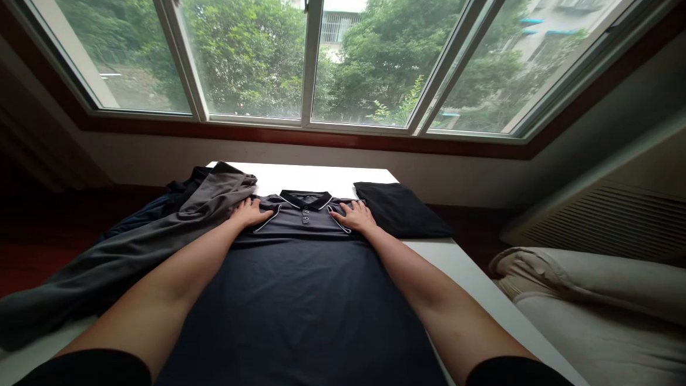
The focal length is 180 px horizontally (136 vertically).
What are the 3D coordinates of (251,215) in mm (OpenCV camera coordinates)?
(-259, 83, 480)

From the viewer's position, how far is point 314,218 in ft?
1.872

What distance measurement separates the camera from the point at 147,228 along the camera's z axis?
1.226 feet

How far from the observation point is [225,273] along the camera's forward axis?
36.6cm

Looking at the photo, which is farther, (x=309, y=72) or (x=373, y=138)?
(x=373, y=138)

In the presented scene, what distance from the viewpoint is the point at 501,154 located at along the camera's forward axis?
1867 mm

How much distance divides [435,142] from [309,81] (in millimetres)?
1132

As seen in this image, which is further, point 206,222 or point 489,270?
point 489,270

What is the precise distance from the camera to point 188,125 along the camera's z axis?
1270 mm

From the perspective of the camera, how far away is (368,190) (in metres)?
0.742

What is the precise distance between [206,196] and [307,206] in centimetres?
33.7

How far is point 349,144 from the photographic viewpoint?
174.8 cm

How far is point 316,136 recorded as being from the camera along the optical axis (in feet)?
5.073

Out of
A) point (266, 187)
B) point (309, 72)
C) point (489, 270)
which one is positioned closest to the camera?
point (266, 187)

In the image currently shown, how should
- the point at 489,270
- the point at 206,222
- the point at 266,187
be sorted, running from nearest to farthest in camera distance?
the point at 206,222
the point at 266,187
the point at 489,270

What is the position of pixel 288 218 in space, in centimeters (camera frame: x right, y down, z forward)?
(-17.0, 10.5, 54.7)

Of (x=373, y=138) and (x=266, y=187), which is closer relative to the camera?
(x=266, y=187)

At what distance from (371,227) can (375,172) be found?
0.446 metres

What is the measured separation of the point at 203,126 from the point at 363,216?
1.650m

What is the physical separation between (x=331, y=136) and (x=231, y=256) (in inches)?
56.34

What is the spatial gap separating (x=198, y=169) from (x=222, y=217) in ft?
1.039

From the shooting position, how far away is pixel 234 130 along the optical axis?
1.386 meters

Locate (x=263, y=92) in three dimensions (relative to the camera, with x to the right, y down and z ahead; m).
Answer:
(-2.218, -3.727, 4.694)
